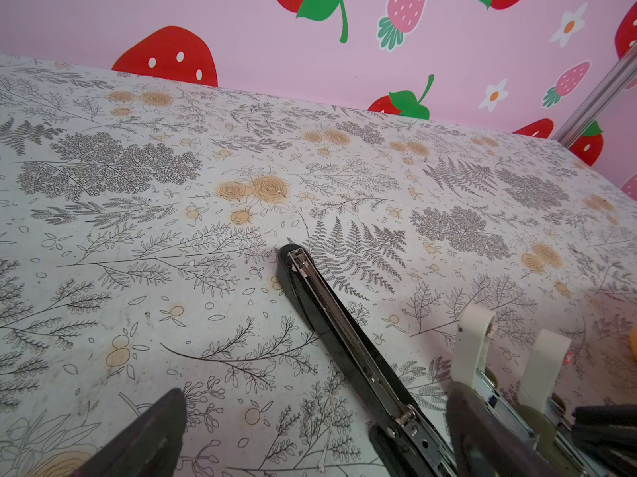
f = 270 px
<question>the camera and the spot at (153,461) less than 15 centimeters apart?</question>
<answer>Yes</answer>
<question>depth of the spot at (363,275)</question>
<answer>The camera is 26.0 centimeters from the spot at (363,275).</answer>
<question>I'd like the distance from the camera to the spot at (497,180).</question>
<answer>46.0 centimeters or so.</answer>
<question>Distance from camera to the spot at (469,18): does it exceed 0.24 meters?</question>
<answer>Yes</answer>
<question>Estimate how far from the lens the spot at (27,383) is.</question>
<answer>Estimated at 15.2 centimeters.</answer>
